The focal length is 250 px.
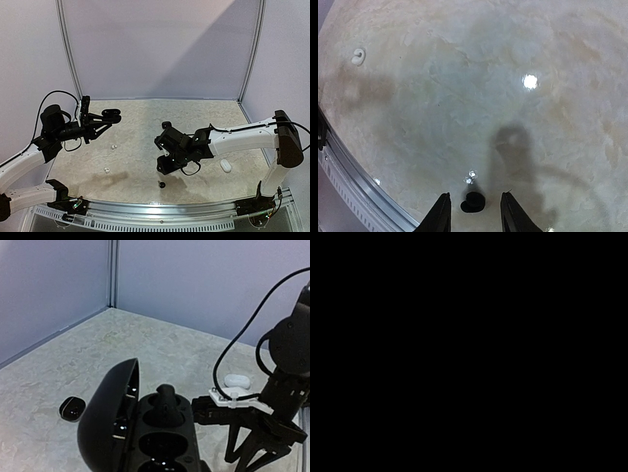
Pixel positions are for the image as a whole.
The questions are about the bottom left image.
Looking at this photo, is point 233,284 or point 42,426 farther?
point 233,284

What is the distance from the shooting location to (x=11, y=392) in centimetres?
50.3

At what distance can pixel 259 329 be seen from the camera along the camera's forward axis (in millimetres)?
821

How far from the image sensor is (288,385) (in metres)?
0.273

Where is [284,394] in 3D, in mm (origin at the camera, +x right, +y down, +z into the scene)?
(156, 48, 276)

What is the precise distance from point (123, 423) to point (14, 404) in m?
0.489

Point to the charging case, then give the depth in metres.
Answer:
(161,461), 0.075 metres

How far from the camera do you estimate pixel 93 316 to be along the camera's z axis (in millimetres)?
892

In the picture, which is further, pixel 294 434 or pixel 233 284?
pixel 233 284

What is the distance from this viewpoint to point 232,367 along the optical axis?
0.671 meters

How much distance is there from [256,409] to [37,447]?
36.2 centimetres

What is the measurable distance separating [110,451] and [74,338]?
0.718m

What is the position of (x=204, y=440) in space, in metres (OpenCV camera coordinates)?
(0.091, 0.159, 0.450)

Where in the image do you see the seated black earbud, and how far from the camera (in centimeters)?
(167,399), 9.7 centimeters

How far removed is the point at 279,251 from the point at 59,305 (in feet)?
2.358

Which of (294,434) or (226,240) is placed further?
(226,240)

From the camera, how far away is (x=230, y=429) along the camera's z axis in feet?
1.073

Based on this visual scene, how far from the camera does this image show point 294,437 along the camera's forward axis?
0.849 feet

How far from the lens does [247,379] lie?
59.5cm
